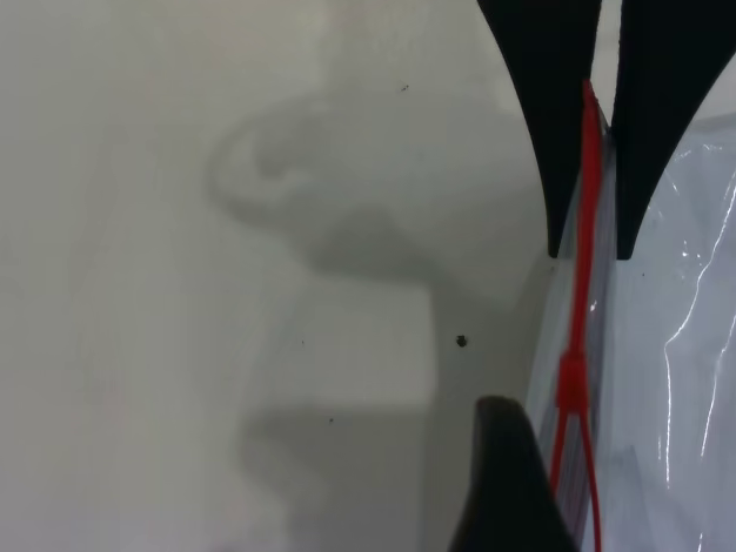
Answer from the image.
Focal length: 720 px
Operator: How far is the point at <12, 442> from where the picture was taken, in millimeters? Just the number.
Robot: 276
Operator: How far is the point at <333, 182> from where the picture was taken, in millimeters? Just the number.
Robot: 309
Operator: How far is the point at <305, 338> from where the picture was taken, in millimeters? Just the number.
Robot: 291
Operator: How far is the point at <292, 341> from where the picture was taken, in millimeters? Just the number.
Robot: 291
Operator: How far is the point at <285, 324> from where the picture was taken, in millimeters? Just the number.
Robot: 293
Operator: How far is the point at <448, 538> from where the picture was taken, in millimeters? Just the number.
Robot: 84
